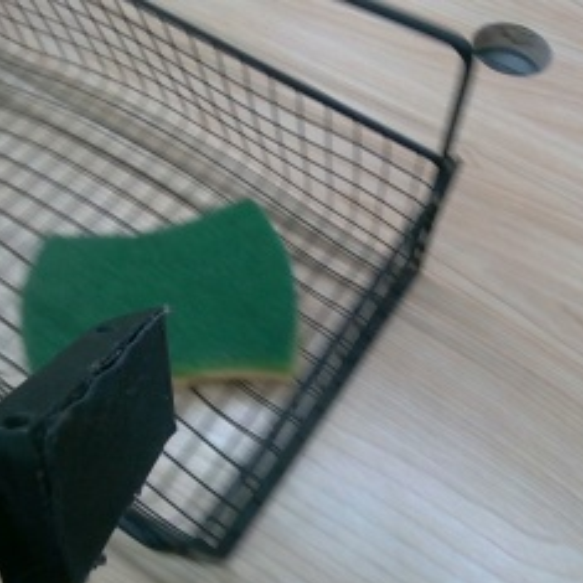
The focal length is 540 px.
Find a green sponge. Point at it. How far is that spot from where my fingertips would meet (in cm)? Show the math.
Where the fingertips would meet: pixel (396, 328), depth ≈ 11.2 cm
Green sponge: pixel (207, 266), depth ≈ 21.6 cm
Ahead = object depth - fingertip depth = 21.6 - 11.2 = 10.4 cm
Right of the fingertips ≈ -6.7 cm
Down from the fingertips ≈ -1.9 cm
Straight-line distance = √(ahead² + right² + down²) = √(10.4² + (-6.7)² + (-1.9)²) = 12.5 cm
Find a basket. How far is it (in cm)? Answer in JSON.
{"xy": [140, 127], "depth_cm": 27.5}
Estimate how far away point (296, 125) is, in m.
0.284
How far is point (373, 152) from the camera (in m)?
0.258
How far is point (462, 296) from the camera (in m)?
0.243
